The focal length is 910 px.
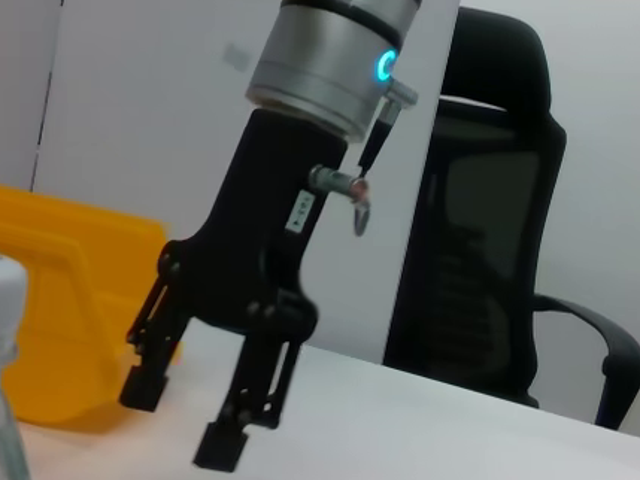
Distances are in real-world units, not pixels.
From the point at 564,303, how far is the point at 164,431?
1351mm

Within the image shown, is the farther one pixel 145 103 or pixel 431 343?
pixel 431 343

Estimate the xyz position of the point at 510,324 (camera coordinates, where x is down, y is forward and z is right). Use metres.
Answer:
(0.168, 1.862, 0.382)

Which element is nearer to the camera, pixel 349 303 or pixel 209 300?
pixel 209 300

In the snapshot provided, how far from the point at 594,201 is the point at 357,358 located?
1.787 metres

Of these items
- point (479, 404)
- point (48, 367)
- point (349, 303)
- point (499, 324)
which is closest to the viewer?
point (48, 367)

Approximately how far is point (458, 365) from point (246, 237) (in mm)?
1537

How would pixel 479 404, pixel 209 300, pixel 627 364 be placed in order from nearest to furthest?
1. pixel 209 300
2. pixel 479 404
3. pixel 627 364

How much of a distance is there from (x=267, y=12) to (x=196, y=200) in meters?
0.201

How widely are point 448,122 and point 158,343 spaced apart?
1592mm

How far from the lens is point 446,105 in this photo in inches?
76.82

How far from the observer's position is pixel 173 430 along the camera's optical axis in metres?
0.597

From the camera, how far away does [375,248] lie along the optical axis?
89.8 centimetres

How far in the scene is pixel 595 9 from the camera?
2423 millimetres

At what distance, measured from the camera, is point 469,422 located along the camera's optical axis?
0.747m

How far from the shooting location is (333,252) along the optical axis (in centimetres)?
90.3

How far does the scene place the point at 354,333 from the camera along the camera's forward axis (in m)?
0.910

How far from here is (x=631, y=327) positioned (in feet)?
8.304

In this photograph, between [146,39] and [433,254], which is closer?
[146,39]

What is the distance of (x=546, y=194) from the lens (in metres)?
1.913

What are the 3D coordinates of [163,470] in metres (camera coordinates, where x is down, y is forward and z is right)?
(0.135, 0.534, -0.092)

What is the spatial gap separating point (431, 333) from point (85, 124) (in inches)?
44.59

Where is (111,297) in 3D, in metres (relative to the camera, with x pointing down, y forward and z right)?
(0.042, 0.654, -0.151)
